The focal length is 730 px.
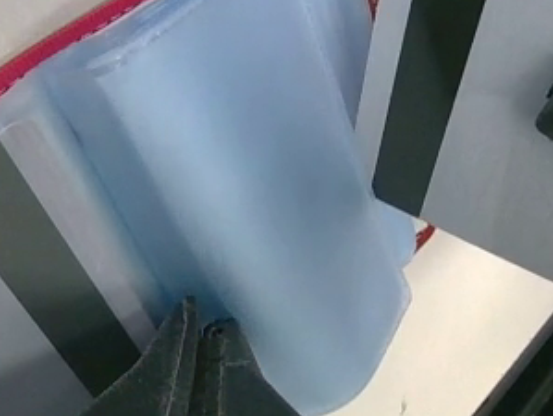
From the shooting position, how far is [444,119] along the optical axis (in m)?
0.142

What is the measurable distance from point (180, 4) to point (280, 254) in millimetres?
50

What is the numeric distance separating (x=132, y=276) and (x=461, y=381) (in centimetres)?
15.3

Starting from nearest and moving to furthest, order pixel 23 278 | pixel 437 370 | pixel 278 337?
pixel 23 278 → pixel 278 337 → pixel 437 370

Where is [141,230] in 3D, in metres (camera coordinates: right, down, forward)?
(-0.024, 0.004, 0.127)

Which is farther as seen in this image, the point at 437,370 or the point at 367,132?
the point at 437,370

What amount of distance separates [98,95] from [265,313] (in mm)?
53

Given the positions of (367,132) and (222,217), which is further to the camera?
(367,132)

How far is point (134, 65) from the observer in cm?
11.4

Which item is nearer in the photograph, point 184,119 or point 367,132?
point 184,119

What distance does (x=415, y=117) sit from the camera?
145 millimetres

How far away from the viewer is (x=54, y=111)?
0.380 ft

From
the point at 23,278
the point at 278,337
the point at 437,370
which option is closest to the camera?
the point at 23,278

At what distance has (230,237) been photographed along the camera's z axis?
0.428 ft

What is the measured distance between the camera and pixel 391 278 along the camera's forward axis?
0.170 meters

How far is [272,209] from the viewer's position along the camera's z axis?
0.453ft

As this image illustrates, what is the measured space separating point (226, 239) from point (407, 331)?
3.99 inches

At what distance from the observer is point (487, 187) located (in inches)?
5.78

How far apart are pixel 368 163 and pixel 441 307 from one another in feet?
0.278

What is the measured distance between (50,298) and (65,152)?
2.5 cm

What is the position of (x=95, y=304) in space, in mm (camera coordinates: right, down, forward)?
(-32, 17, 126)

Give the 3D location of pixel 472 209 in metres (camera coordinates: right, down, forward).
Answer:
(0.041, 0.001, 0.152)

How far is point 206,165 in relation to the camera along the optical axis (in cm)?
12.5
